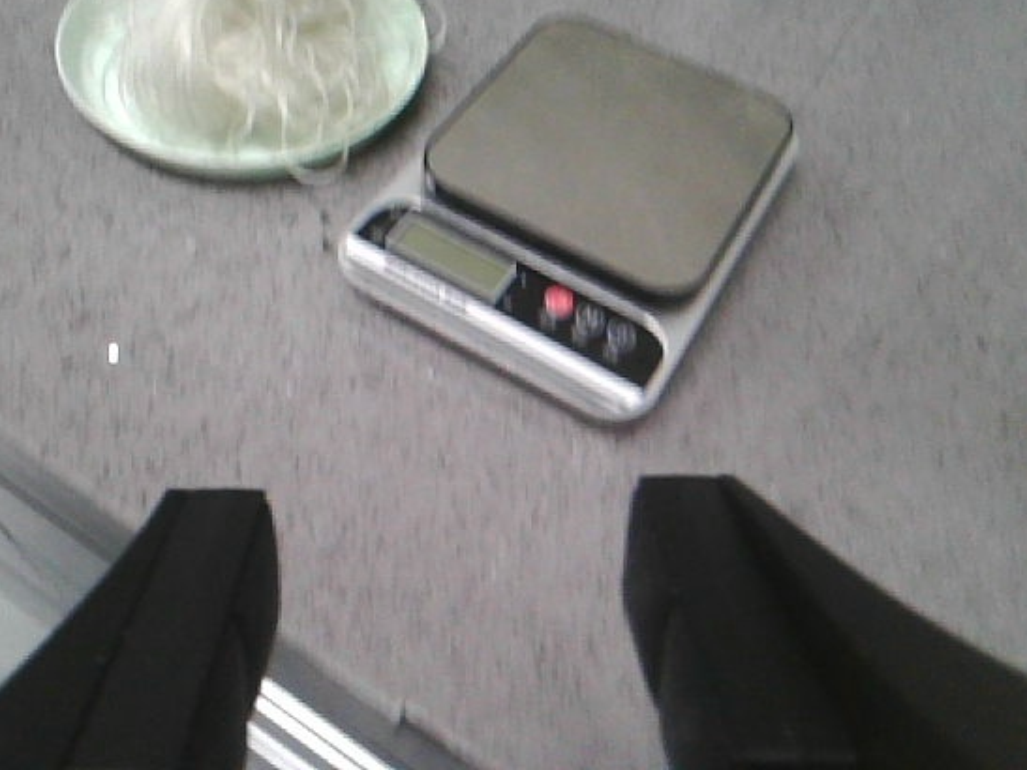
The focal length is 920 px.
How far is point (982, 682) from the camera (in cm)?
7.1
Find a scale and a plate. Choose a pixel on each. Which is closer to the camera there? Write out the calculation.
Scale: pixel (571, 224), depth ≈ 39.4 cm
Plate: pixel (91, 23), depth ≈ 47.7 cm
Compare the depths: 39.4 < 47.7
Closer: scale
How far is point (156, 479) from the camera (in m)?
0.349
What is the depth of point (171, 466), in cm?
35.3
